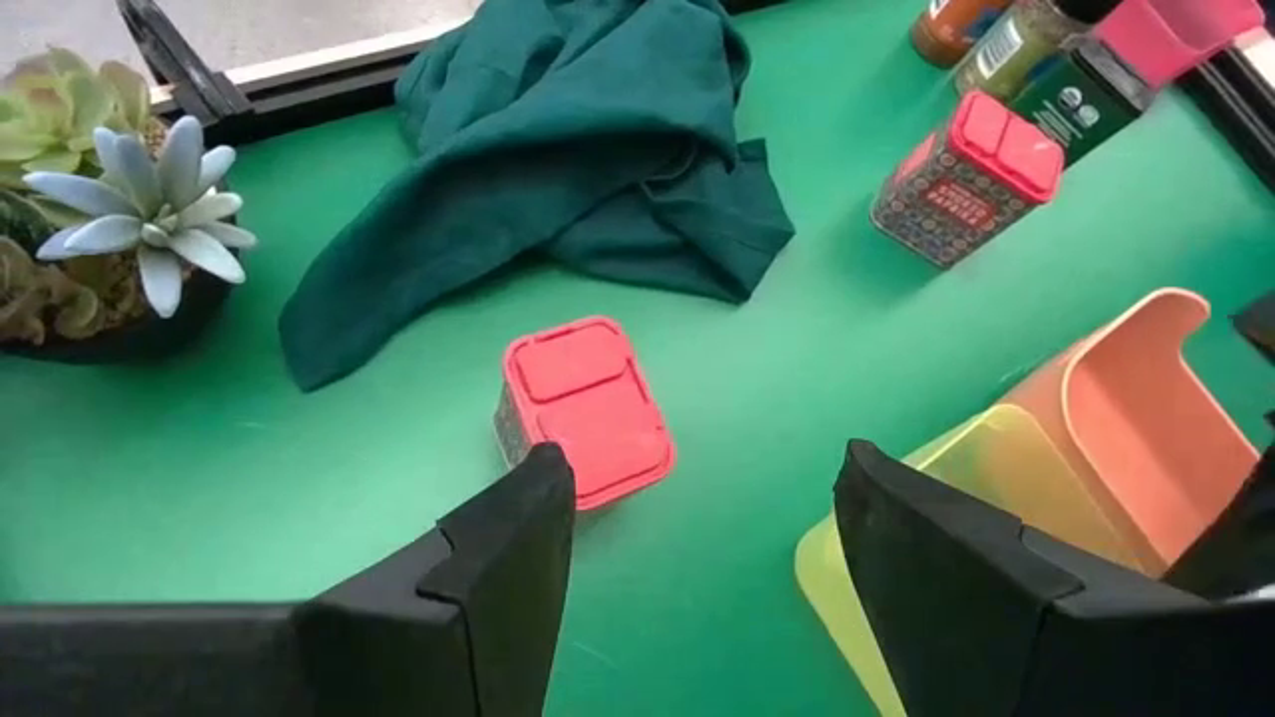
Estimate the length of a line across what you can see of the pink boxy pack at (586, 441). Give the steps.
True span ~ 6.9 cm
Edges: (542, 331), (611, 503)
Span in the image = sqrt((611 - 542)**2 + (503 - 331)**2) = 185 px
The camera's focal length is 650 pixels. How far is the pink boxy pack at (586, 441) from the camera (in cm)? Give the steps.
Distance from the camera = focal length * true span / span in the image = 650 * 6.9 / 185 = 24.2 cm
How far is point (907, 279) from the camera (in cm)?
40.9
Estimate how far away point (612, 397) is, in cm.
24.3
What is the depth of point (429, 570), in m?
0.064
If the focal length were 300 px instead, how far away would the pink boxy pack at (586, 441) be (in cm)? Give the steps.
Distance from the camera = focal length * true span / span in the image = 300 * 6.9 / 185 = 11.2 cm
